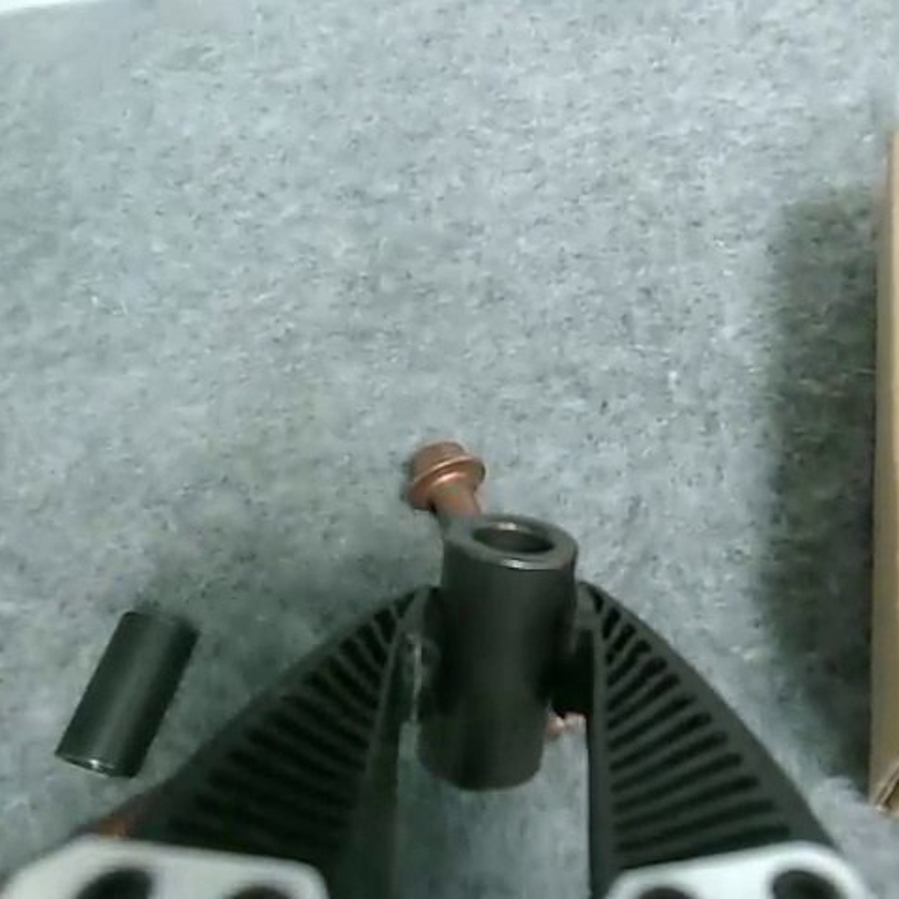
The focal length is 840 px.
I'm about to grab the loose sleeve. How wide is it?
Approximately 18 mm.
